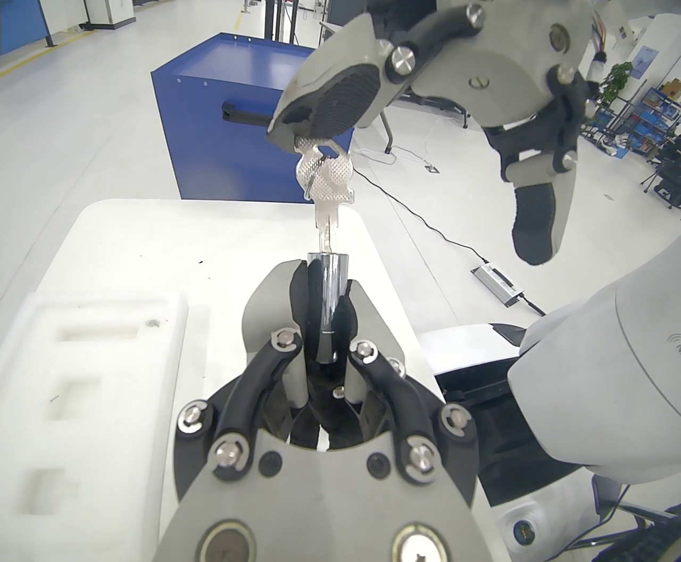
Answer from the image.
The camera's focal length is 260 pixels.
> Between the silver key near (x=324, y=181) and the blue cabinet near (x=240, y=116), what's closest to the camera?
the silver key
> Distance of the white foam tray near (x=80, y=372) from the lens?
~28.1 centimeters
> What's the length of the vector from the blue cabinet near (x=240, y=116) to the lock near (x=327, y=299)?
~54.4 centimeters
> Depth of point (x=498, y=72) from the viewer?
~9.4 centimeters
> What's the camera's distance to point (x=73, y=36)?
~348.8 centimeters
